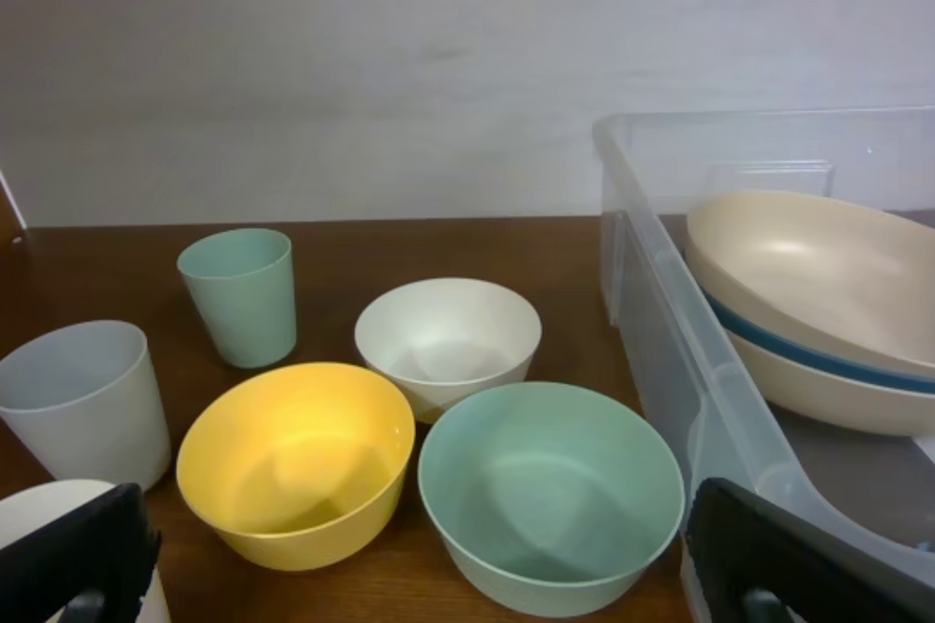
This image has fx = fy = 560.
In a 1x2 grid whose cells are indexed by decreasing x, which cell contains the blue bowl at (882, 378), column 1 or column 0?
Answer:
column 0
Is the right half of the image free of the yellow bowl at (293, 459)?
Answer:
yes
